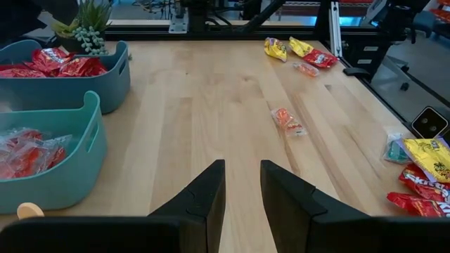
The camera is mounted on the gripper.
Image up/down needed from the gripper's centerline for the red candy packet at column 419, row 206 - down
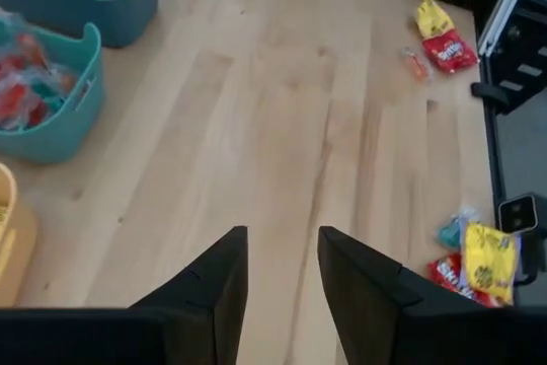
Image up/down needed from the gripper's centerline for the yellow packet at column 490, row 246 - down
